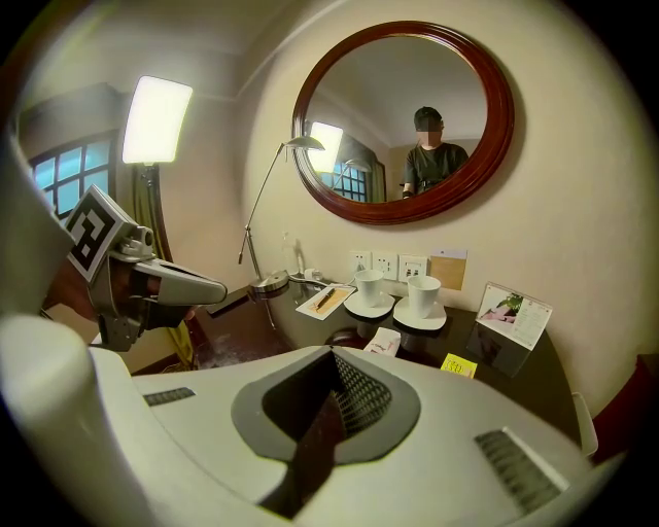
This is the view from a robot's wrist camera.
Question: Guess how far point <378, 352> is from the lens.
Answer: ~27.9 cm

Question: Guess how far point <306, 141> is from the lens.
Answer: ~35.5 cm

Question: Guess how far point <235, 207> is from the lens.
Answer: ~107.3 cm

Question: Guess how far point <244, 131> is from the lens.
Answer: ~83.2 cm

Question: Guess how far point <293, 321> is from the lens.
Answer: ~43.3 cm

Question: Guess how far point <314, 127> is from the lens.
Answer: ~50.7 cm

